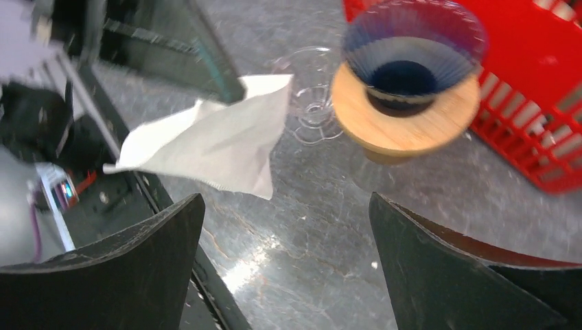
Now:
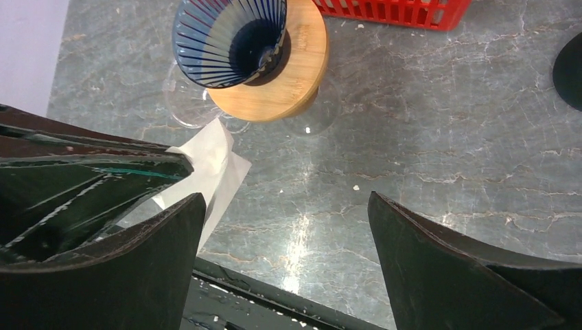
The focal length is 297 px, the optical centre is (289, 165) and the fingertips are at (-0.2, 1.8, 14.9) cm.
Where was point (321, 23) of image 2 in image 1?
[473, 104]
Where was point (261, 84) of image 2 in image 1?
[382, 112]
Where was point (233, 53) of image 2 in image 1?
[376, 74]
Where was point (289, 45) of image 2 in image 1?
[432, 102]
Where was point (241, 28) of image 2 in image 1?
[404, 61]
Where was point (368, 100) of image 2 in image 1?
[435, 199]
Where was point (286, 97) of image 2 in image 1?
[401, 139]
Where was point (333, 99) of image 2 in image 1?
[405, 176]
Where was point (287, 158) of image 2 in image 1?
[330, 194]
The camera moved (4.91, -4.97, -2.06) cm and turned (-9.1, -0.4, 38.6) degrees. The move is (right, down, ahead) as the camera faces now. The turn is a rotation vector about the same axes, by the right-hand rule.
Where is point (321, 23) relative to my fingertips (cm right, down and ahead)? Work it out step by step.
Same point in image 1: (473, 104)
Lens distortion: small
Without the rotation = (473, 104) rotated by (9.1, 0.4, -38.6) degrees = (389, -58)
Shift in y = -58 − 23 = -81 px
Pixels from centre = -58 − 165 = -223 px
Depth = (focal length × move down − pixels from centre × move ahead) ÷ shift = (297 × (-4.97) − (-223) × (-2.06)) ÷ (-81) = (-1476.09 − 459.38) ÷ (-81) = -1935.47 ÷ (-81) = 23.9 cm
Right of the camera = (x − centre x) × depth ÷ focal length = (321 − 289) × 23.9 ÷ 297 = 2.6 cm
Down from the camera = (y − centre y) × depth ÷ focal length = (23 − 165) × 23.9 ÷ 297 = -11.4 cm
From the fingertips = (right, down, depth) − fingertips = (2.6, -11.4, 23.9) − (-0.2, 1.8, 14.9) = (2.8, -13.2, 9.0) cm
Between the fingers? no
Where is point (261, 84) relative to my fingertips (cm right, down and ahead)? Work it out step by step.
Same point in image 1: (382, 112)
Lens distortion: small
Without the rotation = (382, 112) rotated by (9.1, 0.4, -38.6) degrees = (317, 14)
Shift in y = 14 − 84 = -70 px
Pixels from centre = 14 − 165 = -151 px
Depth = (focal length × move down − pixels from centre × move ahead) ÷ shift = (297 × (-4.97) − (-151) × (-2.06)) ÷ (-70) = (-1476.09 − 311.06) ÷ (-70) = -1787.15 ÷ (-70) = 25.5 cm
Right of the camera = (x − centre x) × depth ÷ focal length = (261 − 289) × 25.5 ÷ 297 = -2.4 cm
Down from the camera = (y − centre y) × depth ÷ focal length = (84 − 165) × 25.5 ÷ 297 = -7.0 cm
From the fingertips = (right, down, depth) − fingertips = (-2.4, -7.0, 25.5) − (-0.2, 1.8, 14.9) = (-2.2, -8.8, 10.6) cm
Between the fingers? no
